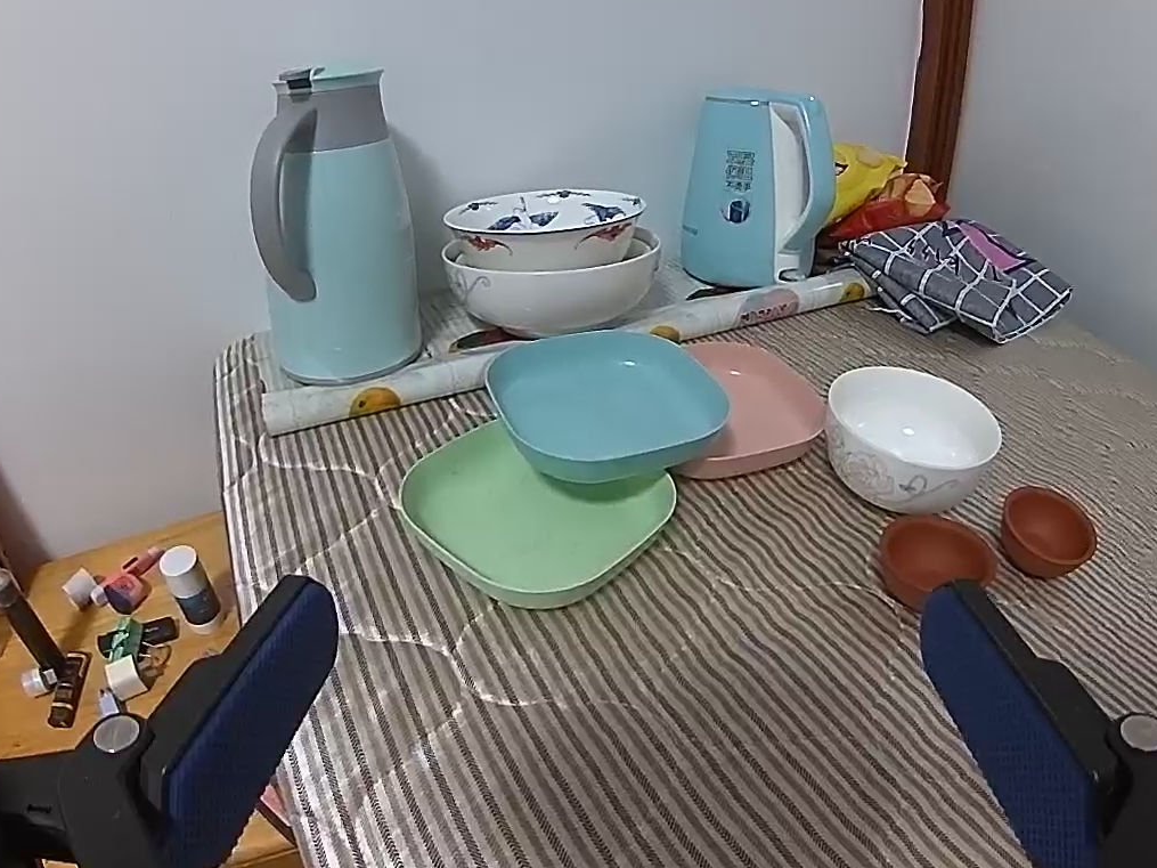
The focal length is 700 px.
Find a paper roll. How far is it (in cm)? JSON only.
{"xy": [443, 380], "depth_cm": 51.6}
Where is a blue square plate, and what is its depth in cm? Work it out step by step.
Pixel: (604, 404)
Endpoints: (504, 424), (724, 391)
Apparent size = √((724 - 504)² + (424 - 391)²) = 222 px
True size ≈ 14.2 cm
Distance from the camera = focal length × true size / apparent size = 700 × 14.2 / 222 = 44.8 cm
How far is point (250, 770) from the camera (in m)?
0.073
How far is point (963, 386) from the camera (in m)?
0.596
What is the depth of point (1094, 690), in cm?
30.5
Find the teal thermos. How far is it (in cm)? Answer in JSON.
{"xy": [340, 253], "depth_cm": 48.2}
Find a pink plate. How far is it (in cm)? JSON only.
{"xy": [756, 413], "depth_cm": 53.2}
